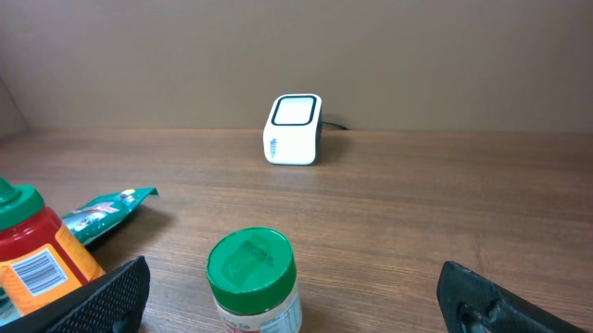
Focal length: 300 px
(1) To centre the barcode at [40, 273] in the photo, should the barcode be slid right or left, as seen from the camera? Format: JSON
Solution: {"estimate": "right"}
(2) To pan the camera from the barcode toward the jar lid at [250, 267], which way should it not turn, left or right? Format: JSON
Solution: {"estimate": "left"}
